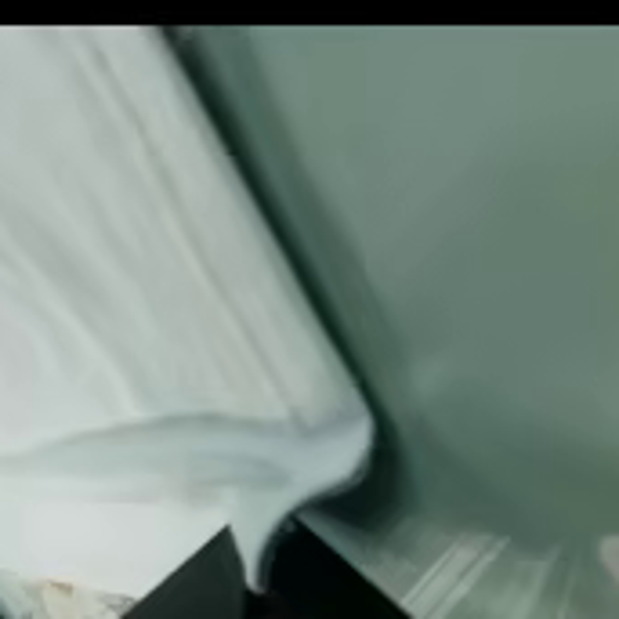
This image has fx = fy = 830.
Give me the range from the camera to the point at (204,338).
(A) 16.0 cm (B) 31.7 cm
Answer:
A
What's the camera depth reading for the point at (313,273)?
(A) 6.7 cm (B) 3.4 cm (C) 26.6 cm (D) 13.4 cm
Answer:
D
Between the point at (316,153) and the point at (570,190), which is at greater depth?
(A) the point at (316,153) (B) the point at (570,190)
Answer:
A
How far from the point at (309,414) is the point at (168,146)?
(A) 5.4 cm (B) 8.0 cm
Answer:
A
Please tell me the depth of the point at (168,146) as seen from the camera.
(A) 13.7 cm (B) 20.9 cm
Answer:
A
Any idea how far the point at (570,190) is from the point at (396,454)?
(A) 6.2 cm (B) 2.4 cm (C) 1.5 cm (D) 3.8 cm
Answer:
A
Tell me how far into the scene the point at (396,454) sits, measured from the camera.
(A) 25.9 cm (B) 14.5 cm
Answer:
B
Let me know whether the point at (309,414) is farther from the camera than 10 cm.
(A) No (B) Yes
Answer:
B
